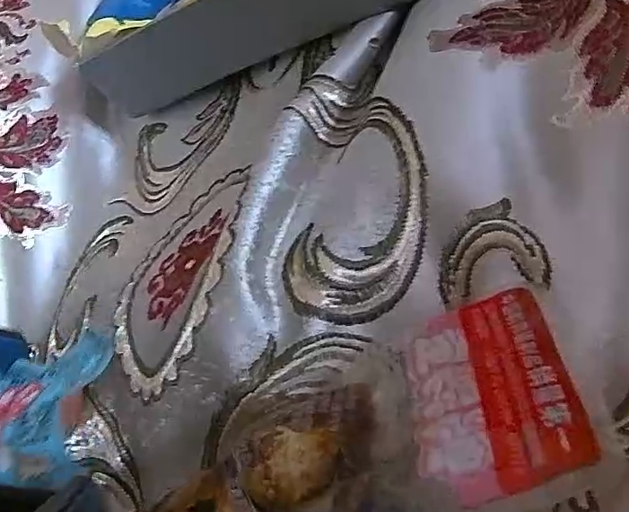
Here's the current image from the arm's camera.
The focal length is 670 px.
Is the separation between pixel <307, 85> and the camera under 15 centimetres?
No
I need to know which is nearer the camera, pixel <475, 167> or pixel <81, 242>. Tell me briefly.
Pixel <475, 167> is nearer the lens.
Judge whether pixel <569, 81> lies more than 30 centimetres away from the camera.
No
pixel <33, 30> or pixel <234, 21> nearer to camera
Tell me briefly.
Pixel <234, 21> is closest.
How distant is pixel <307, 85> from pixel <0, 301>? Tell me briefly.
Around 15.9 centimetres.
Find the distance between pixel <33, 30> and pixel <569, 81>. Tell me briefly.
They're about 26.7 centimetres apart.
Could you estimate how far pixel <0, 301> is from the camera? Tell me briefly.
Estimated at 26.5 centimetres.
